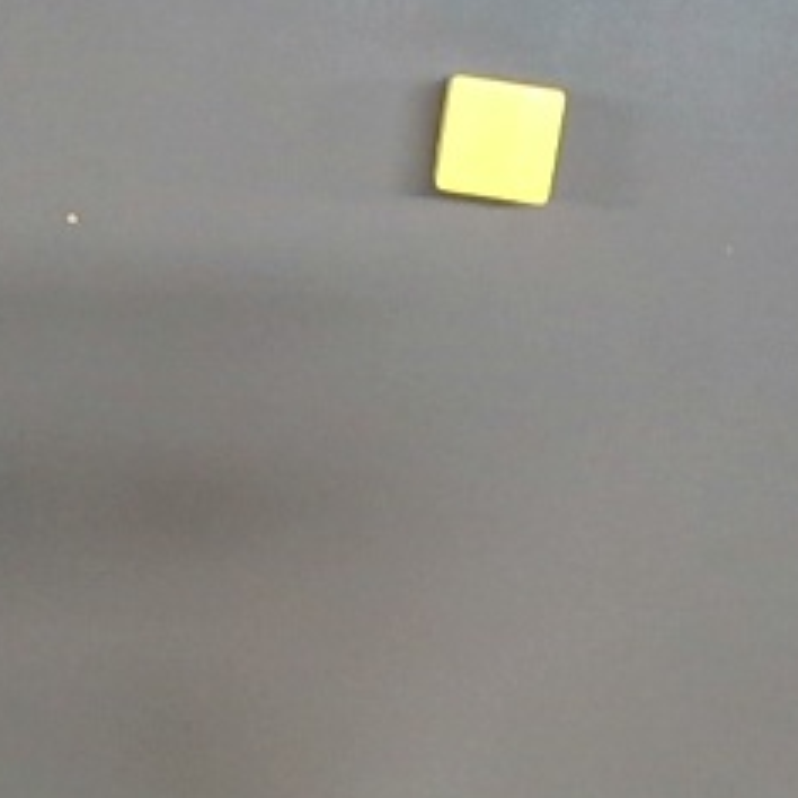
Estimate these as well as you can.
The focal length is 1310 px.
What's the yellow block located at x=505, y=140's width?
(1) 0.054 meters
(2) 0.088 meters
1
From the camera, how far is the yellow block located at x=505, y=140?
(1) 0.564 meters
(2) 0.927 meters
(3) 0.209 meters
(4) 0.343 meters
1
